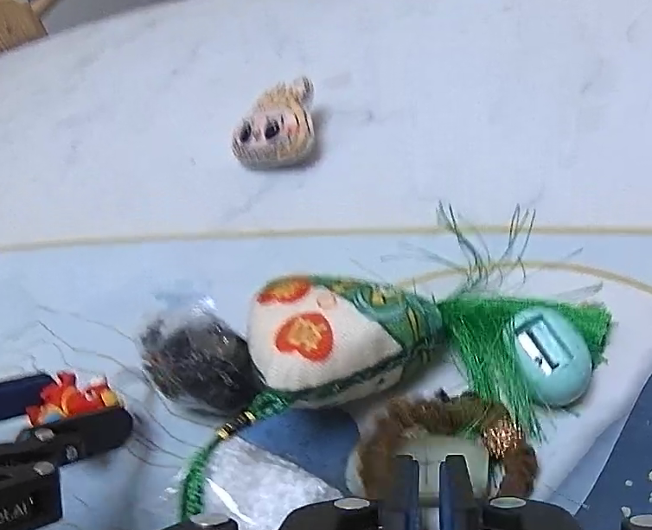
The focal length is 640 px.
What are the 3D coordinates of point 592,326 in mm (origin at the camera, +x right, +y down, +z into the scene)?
(105, 24, 239)

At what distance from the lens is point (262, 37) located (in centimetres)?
49.0

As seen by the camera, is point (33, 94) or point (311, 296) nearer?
point (311, 296)

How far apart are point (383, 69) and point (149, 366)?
24.6 cm

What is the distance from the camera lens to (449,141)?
1.135 ft

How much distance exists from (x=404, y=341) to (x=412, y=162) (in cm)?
13.5

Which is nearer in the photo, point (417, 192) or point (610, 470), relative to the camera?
point (610, 470)

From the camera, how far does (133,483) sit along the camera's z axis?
0.270 metres

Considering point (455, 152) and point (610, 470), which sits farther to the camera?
point (455, 152)

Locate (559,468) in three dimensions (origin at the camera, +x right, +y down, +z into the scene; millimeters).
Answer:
(84, 74, 216)

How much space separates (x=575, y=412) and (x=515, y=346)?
0.115 feet

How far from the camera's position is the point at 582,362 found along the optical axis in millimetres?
222

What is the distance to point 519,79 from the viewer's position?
0.365m

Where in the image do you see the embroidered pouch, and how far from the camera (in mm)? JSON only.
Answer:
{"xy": [329, 346], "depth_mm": 232}

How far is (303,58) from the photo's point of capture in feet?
1.472

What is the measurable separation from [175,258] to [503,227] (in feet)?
0.579

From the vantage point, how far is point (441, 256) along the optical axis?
0.974ft

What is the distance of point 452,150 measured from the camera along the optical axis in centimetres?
34.1

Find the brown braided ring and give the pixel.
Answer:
(524, 458)
